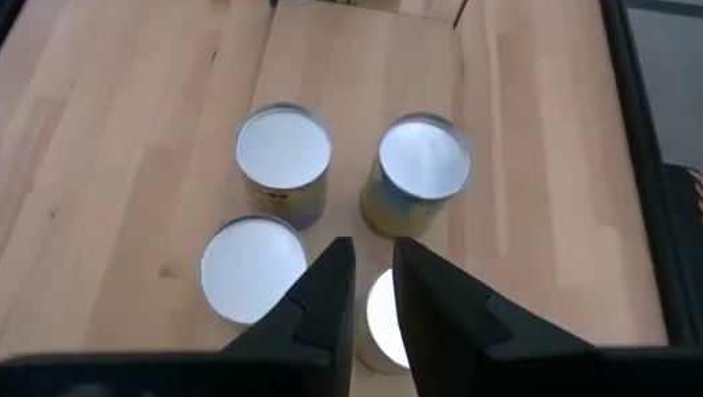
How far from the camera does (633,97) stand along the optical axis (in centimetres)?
51.9

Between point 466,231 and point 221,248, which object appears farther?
point 466,231

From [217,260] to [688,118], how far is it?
198.4 cm

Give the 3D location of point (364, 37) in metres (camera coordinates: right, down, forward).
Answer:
(0.013, -0.171, 0.465)

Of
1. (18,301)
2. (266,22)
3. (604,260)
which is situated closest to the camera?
(18,301)

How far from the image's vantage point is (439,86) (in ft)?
1.484

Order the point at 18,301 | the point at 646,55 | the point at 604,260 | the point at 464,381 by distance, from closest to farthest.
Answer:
the point at 464,381 < the point at 18,301 < the point at 604,260 < the point at 646,55

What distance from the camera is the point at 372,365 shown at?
0.316m

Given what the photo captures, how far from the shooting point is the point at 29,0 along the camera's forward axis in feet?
1.581

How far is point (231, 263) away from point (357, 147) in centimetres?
18.6

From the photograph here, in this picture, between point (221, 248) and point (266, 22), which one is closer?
point (221, 248)

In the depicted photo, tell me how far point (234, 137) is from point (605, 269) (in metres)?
0.389

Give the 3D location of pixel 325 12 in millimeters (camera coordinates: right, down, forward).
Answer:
(-29, -202, 472)

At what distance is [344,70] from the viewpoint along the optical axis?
445mm

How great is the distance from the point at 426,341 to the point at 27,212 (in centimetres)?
44.2

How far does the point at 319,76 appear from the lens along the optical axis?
43.9 centimetres

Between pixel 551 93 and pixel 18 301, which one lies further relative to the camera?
pixel 551 93

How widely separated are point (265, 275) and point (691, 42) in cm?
225.3

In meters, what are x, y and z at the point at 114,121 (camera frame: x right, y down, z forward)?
(-0.243, -0.079, 0.437)

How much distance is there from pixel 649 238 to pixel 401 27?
1.099ft

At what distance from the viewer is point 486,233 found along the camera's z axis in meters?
0.438

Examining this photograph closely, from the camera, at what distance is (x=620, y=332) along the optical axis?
0.409 m

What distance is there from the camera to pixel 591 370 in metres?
0.038
